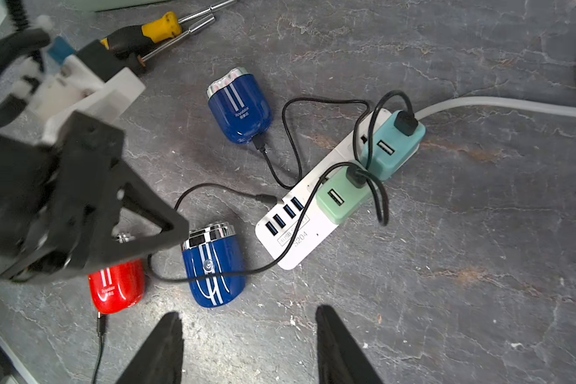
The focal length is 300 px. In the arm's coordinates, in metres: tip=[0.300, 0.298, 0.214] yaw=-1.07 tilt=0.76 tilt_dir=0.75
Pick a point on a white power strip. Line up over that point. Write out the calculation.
White power strip: pixel (319, 227)
Spot straight below the gripper: (296, 284)
Gap right in the picture ≈ 0.025 m
Gap up in the picture ≈ 0.048 m
Picture right, in the arm's axes = (cos(yaw), sin(yaw)) = (cos(-1.07), sin(-1.07)) = (0.480, -0.877)
Picture up, in the arm's axes = (-sin(yaw), cos(yaw)) = (0.877, 0.480)
Move = gap right · picture right + gap up · picture up = 0.025 · (0.480, -0.877) + 0.048 · (0.877, 0.480) = (0.054, 0.001) m
Target = tip + move = (0.300, 0.298) + (0.054, 0.001) = (0.354, 0.299) m
Length of the move = √(0.054² + 0.001²) = 0.054 m
Lined up before the move (within 0.02 m)? 0.054 ≥ 0.02, so no
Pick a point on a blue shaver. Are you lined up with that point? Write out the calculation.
Blue shaver: pixel (239, 107)
Spot straight below the gripper: (296, 284)
Gap right in the picture ≈ -0.046 m
Gap up in the picture ≈ 0.159 m
Picture right, in the arm's axes = (cos(yaw), sin(yaw)) = (cos(-1.07), sin(-1.07)) = (0.480, -0.877)
Picture up, in the arm's axes = (-sin(yaw), cos(yaw)) = (0.877, 0.480)
Move = gap right · picture right + gap up · picture up = -0.046 · (0.480, -0.877) + 0.159 · (0.877, 0.480) = (0.117, 0.117) m
Target = tip + move = (0.300, 0.298) + (0.117, 0.117) = (0.417, 0.415) m
Length of the move = √(0.117² + 0.117²) = 0.165 m
Lined up (within 0.02 m)? 0.165 ≥ 0.02, so no
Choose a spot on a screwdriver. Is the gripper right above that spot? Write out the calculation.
Screwdriver: pixel (131, 39)
Spot straight below the gripper: (296, 284)
Gap right in the picture ≈ -0.183 m
Gap up in the picture ≈ 0.257 m
Picture right, in the arm's axes = (cos(yaw), sin(yaw)) = (cos(-1.07), sin(-1.07)) = (0.480, -0.877)
Picture up, in the arm's axes = (-sin(yaw), cos(yaw)) = (0.877, 0.480)
Move = gap right · picture right + gap up · picture up = -0.183 · (0.480, -0.877) + 0.257 · (0.877, 0.480) = (0.138, 0.284) m
Target = tip + move = (0.300, 0.298) + (0.138, 0.284) = (0.438, 0.582) m
Length of the move = √(0.138² + 0.284²) = 0.316 m
Lined up (within 0.02 m)? 0.316 ≥ 0.02, so no
